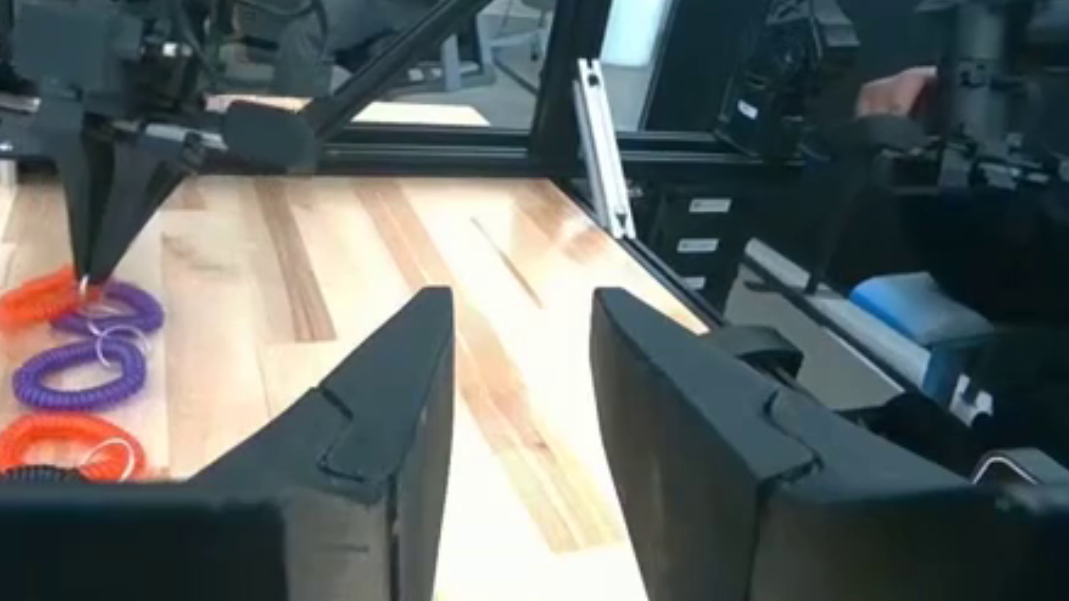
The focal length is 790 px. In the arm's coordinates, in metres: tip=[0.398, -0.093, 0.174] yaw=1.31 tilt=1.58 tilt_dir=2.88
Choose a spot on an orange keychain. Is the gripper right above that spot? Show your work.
Orange keychain: at (118, 458)
Going straight down, the gripper lands: below the picture
Gap right in the picture ≈ -0.130 m
Gap up in the picture ≈ 0.167 m
Picture right, in the arm's axes = (cos(yaw), sin(yaw)) = (cos(1.31), sin(1.31)) = (0.258, 0.966)
Picture up, in the arm's axes = (-sin(yaw), cos(yaw)) = (-0.966, 0.258)
Move = gap right × picture right + gap up × picture up = -0.130 × (0.258, 0.966) + 0.167 × (-0.966, 0.258) = (-0.195, -0.082) m
New position = tip + move = (0.398, -0.093) + (-0.195, -0.082) = (0.203, -0.175) m
Length of the move = √((-0.195)² + (-0.082)²) = 0.212 m
Lined up (within 0.02 m)? 0.212 ≥ 0.02, so no
